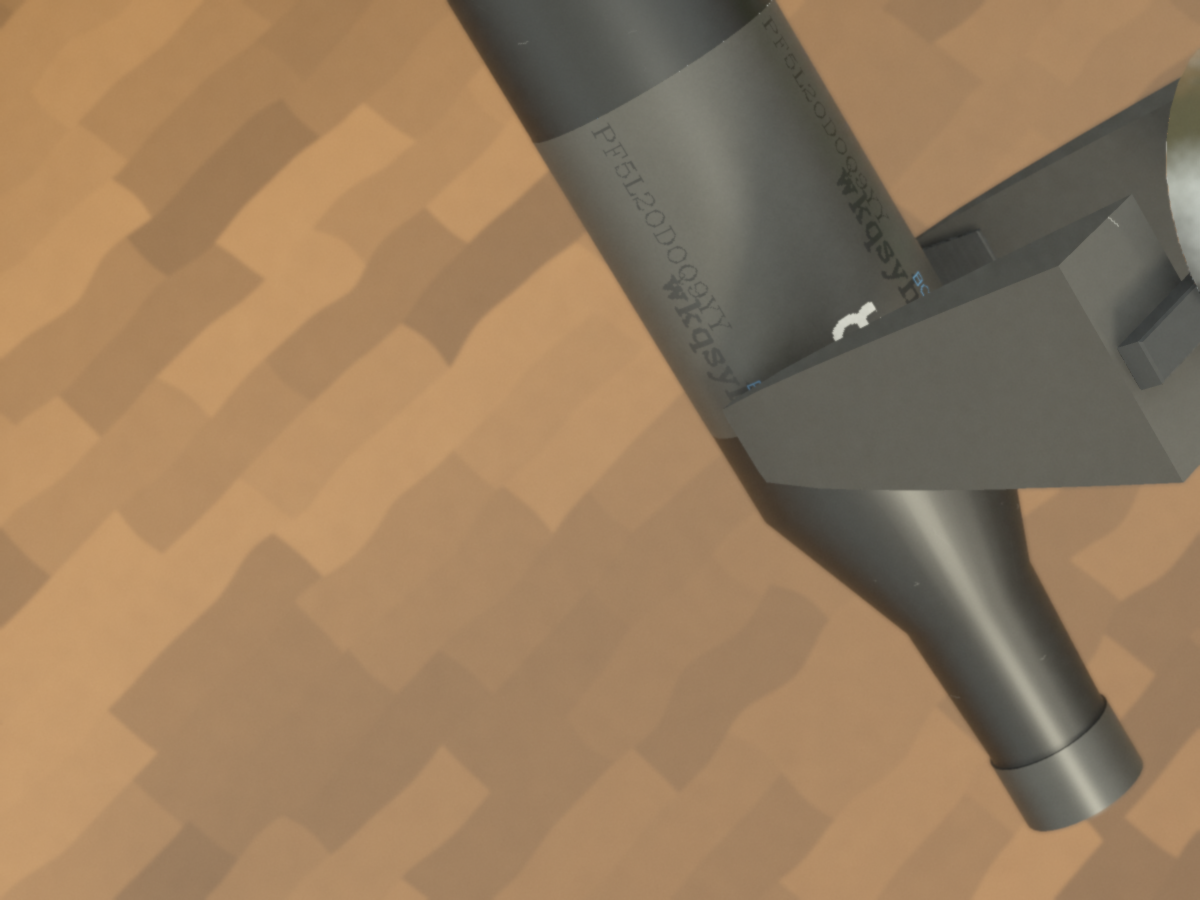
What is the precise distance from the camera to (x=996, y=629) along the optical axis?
69.8 cm

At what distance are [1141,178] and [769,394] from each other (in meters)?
0.089

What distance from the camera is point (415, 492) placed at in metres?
1.875

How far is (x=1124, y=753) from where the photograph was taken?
0.713 meters

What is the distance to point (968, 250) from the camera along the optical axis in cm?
69.9

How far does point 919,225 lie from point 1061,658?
124.7 centimetres

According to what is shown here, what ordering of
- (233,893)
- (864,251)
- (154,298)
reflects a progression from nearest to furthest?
(864,251) < (233,893) < (154,298)

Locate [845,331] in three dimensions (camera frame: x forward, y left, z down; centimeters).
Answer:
(66.9, -5.1, -2.5)

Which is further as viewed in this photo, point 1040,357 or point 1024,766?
point 1024,766

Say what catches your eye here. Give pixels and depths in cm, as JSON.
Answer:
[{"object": "bottle", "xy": [771, 281], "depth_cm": 66.5}]

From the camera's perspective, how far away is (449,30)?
1.978 metres

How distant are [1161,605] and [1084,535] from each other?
60 mm

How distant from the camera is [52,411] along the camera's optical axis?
6.201ft

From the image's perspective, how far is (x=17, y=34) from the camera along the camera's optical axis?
6.476 ft

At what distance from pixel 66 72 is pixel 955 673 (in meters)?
1.354

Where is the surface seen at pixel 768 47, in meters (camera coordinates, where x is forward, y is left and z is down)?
(0.665, -0.035, -0.084)

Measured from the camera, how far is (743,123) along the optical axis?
2.163 ft

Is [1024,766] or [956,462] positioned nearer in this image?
[956,462]
